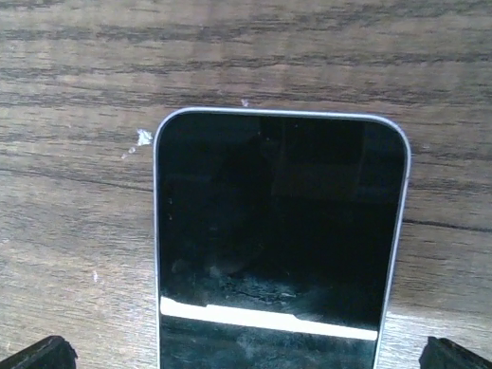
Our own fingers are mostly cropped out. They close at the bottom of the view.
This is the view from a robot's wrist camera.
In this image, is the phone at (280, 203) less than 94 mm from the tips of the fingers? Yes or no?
yes
